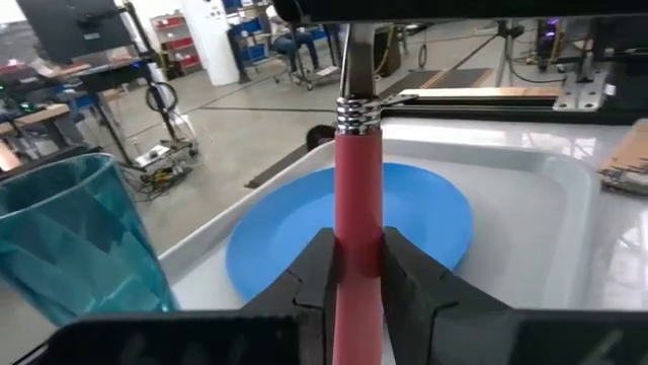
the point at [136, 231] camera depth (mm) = 230
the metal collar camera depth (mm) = 92
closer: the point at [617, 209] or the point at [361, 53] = point at [361, 53]
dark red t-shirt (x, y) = Not in this picture.
